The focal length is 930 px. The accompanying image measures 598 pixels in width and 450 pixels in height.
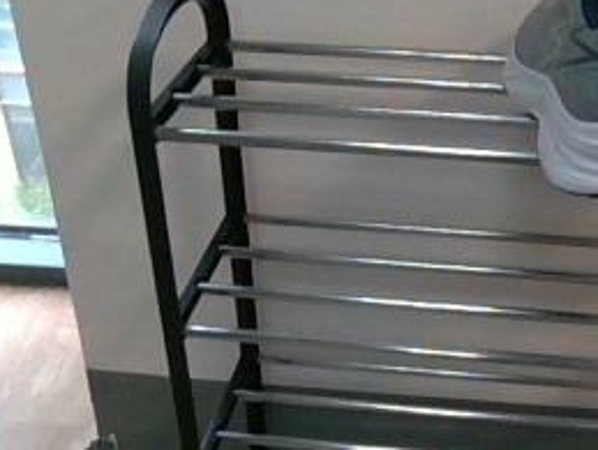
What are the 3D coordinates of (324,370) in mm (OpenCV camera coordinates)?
(27, 147, 927)

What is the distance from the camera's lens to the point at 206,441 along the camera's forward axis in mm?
840

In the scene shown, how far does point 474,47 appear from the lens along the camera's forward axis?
2.269ft

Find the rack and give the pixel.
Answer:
(176, 291)

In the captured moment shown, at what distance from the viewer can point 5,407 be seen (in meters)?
1.15

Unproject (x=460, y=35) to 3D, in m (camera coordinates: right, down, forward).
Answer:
(0.122, -0.141, 0.689)

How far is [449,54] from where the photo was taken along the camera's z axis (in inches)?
27.21

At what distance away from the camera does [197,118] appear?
2.439 ft

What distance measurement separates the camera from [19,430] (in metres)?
1.11

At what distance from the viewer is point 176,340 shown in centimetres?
67.4

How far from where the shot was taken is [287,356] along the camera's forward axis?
902 millimetres
